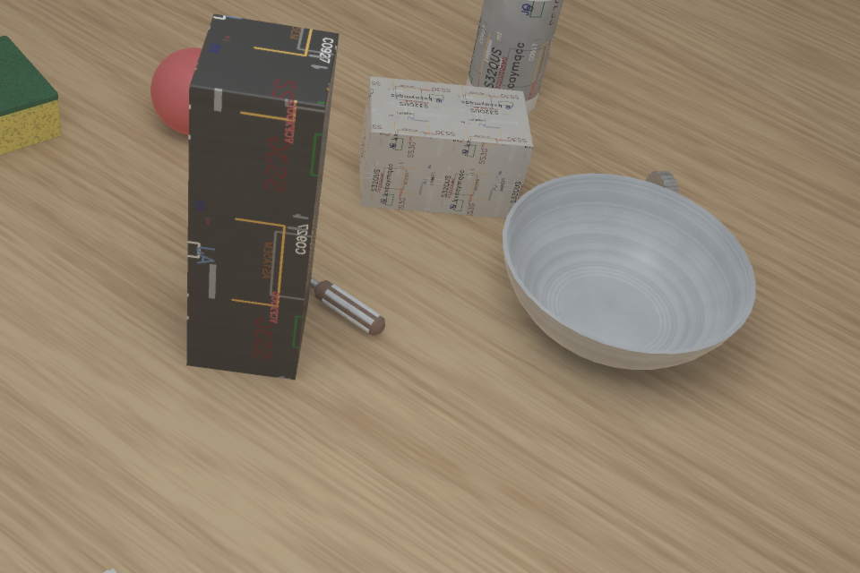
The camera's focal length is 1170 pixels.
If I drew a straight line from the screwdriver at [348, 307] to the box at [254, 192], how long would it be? 164 mm.
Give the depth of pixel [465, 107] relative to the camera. 866 mm.
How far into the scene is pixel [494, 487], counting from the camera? 715 mm.
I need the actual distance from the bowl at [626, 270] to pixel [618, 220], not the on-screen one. 38 mm.
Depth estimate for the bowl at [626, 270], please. 865 mm.
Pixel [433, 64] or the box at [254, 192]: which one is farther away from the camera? Pixel [433, 64].
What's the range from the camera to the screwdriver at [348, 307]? 784 mm.
